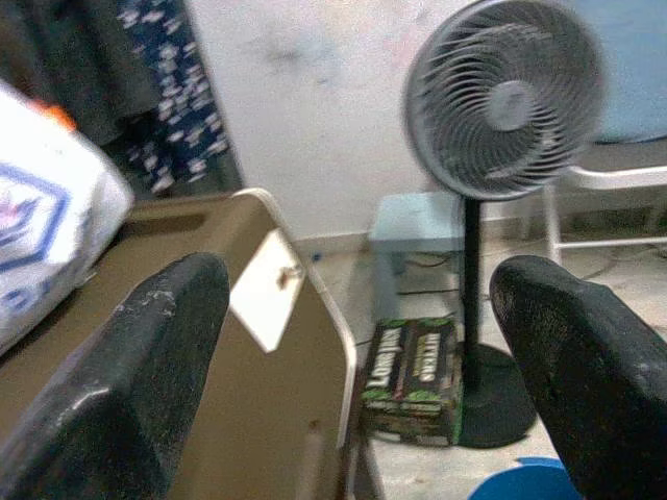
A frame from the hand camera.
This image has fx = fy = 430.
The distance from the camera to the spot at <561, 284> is 7.6 cm.
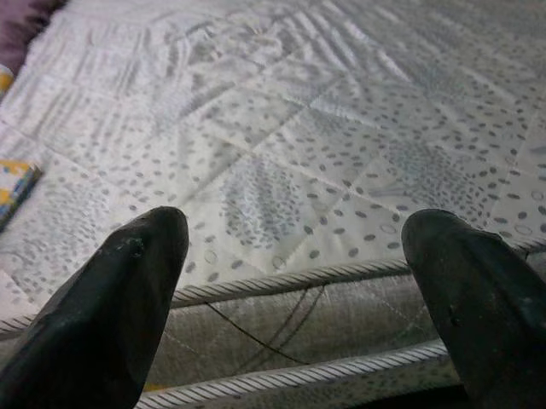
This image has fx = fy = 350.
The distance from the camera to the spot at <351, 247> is 24.7 cm.
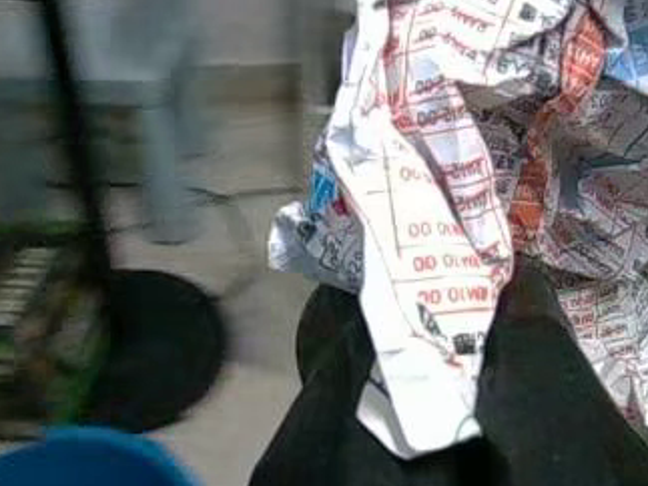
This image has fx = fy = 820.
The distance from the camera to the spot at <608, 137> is 9.9 cm.
